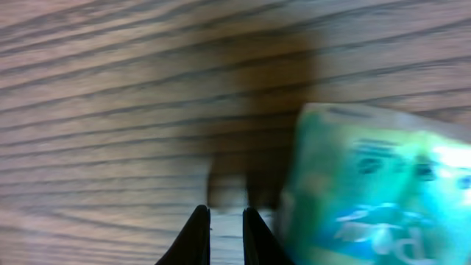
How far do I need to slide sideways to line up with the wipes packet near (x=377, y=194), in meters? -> right by 0.04 m
